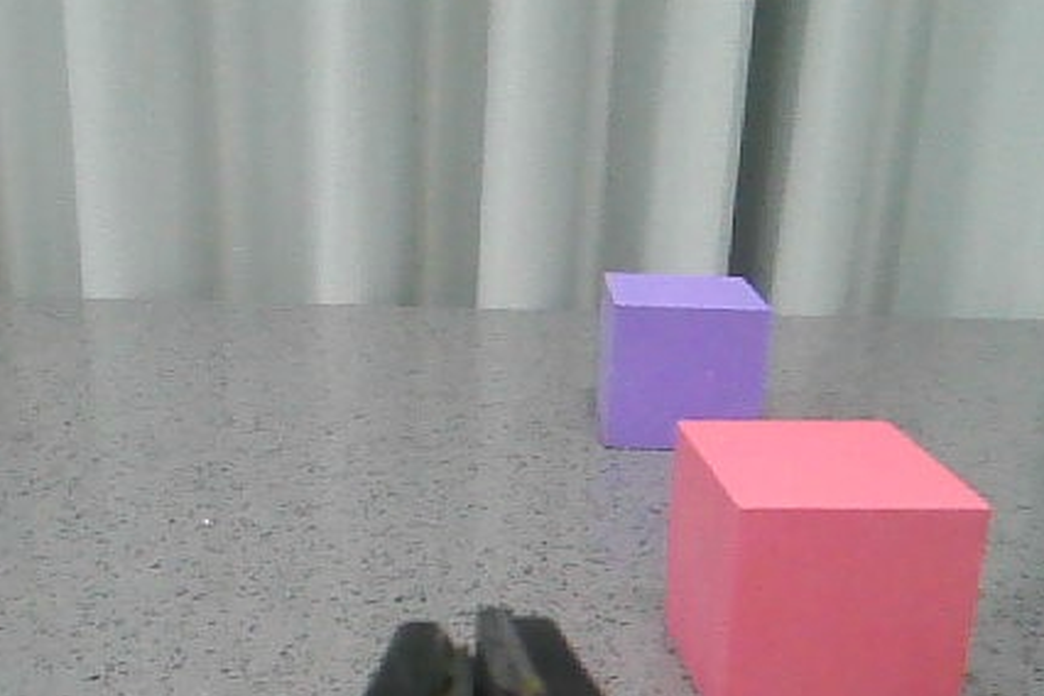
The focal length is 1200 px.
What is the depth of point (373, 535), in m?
0.399
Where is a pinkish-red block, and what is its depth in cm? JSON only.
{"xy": [824, 540], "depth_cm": 27.9}
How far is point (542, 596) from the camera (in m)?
0.361
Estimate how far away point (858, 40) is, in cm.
67.3
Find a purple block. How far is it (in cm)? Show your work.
Position in the image: (682, 339)
Edges: (602, 359), (766, 365)
Span in pixels = sqrt((766 - 602)^2 + (365 - 359)^2) = 164 px
True span: about 6.4 cm
Depth = focal length * true span / span in pixels = 1200 * 6.4 / 164 = 46.8 cm
